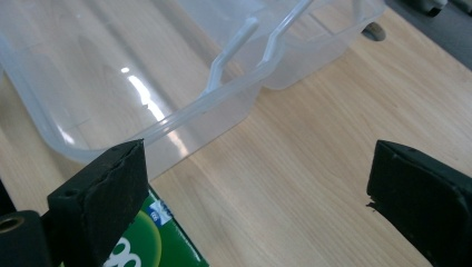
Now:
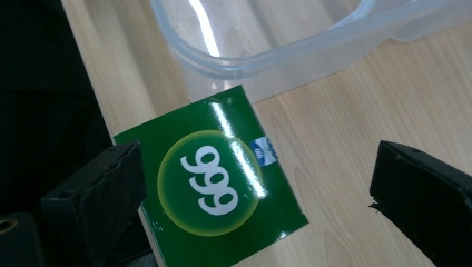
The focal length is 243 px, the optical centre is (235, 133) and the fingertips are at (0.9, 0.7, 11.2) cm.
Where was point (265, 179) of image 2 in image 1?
[163, 238]
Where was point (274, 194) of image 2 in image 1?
[171, 249]
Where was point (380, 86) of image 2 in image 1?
[275, 126]
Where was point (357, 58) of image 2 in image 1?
[251, 108]
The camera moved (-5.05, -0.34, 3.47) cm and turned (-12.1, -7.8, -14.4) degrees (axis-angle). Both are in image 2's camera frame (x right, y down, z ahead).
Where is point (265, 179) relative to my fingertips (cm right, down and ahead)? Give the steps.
In image 1: (163, 238)
Lens distortion: small
Corrected for the turn = (163, 238) rotated by (12.1, 7.8, 14.4) degrees = (185, 164)
Shift in x = 185 - 265 = -80 px
Pixels from centre = 185 - 235 = -50 px
Depth = (focal length × move right - pixels from centre × move ahead) / shift = (243 × (-5.05) - (-50) × 3.47) / (-80) = (-1227.15 - (-173.5)) / (-80) = -1053.65 / (-80) = 13.2 cm
Right of the camera = (x - centre x) × depth / focal length = (265 - 235) × 13.2 / 243 = 1.6 cm
Down from the camera = (y - centre y) × depth / focal length = (179 - 133) × 13.2 / 243 = 2.5 cm
From the fingertips = (right, down, depth) - fingertips = (1.6, 2.5, 13.2) - (0.9, 0.7, 11.2) = (0.7, 1.8, 2.0) cm
Would closing now pinch that exact spot? no
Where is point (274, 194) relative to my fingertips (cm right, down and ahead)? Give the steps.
In image 1: (171, 249)
Lens distortion: small
Corrected for the turn = (171, 249) rotated by (12.1, 7.8, 14.4) degrees = (190, 176)
Shift in x = 190 - 274 = -84 px
Pixels from centre = 190 - 235 = -45 px
Depth = (focal length × move right - pixels from centre × move ahead) / shift = (243 × (-5.05) - (-45) × 3.47) / (-84) = (-1227.15 - (-156.15)) / (-84) = -1071 / (-84) = 12.8 cm
Right of the camera = (x - centre x) × depth / focal length = (274 - 235) × 12.8 / 243 = 2.1 cm
Down from the camera = (y - centre y) × depth / focal length = (194 - 133) × 12.8 / 243 = 3.2 cm
From the fingertips = (right, down, depth) - fingertips = (2.1, 3.2, 12.8) - (0.9, 0.7, 11.2) = (1.2, 2.5, 1.6) cm
Would closing now pinch that exact spot? no
